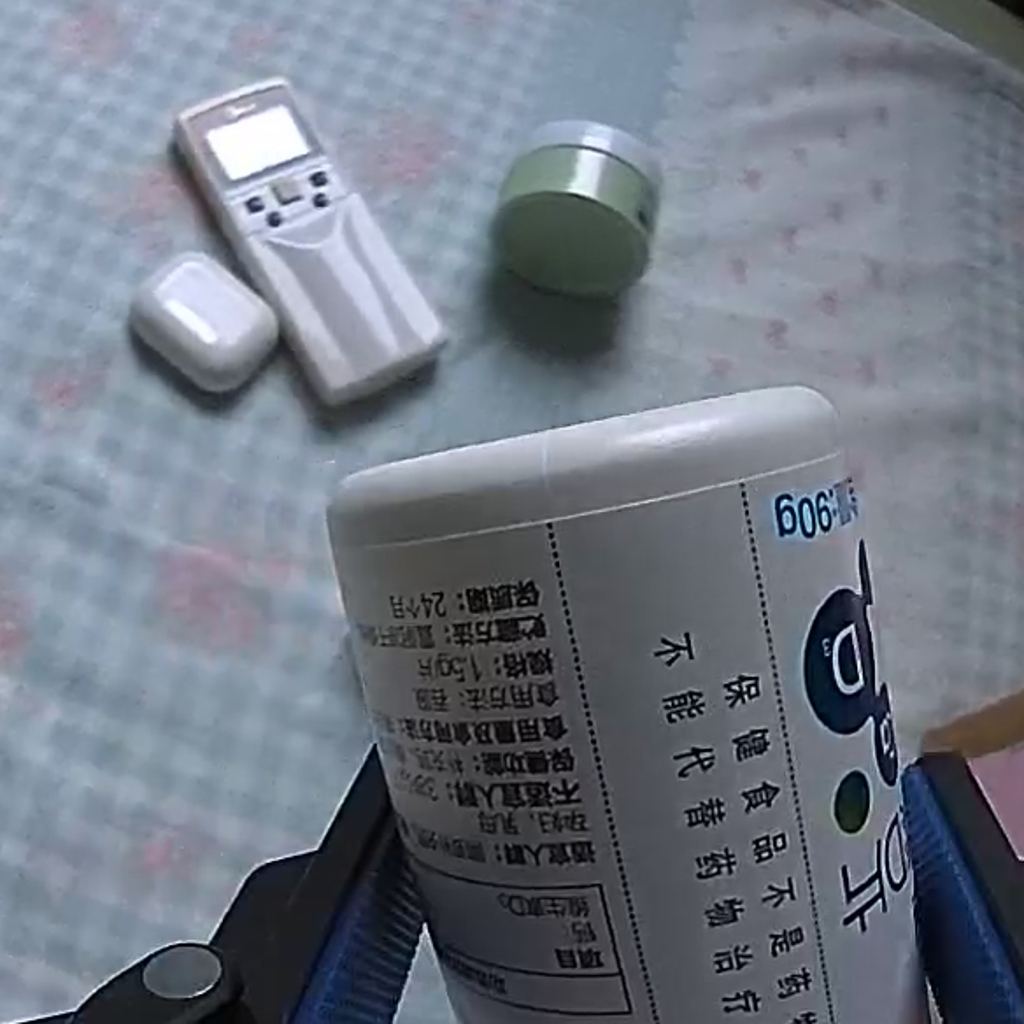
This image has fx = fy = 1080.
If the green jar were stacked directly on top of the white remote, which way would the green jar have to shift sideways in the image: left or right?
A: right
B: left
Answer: B
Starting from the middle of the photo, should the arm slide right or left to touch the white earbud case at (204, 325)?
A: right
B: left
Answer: B
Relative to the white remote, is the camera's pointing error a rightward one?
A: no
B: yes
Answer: B
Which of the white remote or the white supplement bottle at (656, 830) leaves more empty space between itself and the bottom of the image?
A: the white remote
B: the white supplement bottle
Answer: A
